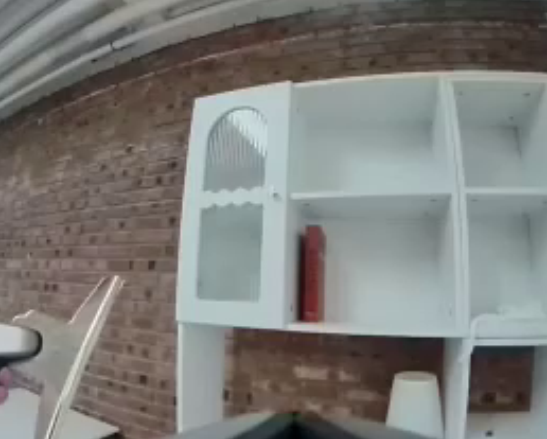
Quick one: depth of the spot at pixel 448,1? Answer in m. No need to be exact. 1.11
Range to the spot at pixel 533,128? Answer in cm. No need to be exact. 74
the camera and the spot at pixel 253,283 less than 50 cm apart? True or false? False
